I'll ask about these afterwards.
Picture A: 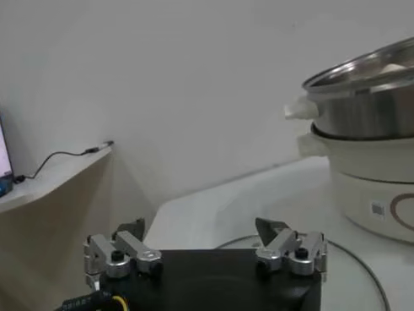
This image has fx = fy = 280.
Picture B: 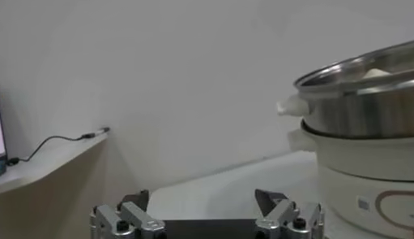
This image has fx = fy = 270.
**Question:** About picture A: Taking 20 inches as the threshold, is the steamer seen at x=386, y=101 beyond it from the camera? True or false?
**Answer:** False.

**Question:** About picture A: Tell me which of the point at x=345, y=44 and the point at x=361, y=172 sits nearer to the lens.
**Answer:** The point at x=361, y=172.

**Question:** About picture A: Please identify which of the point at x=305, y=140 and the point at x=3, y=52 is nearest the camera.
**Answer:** The point at x=305, y=140.

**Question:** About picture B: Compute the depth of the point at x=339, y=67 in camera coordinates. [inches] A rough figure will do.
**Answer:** 21 inches.

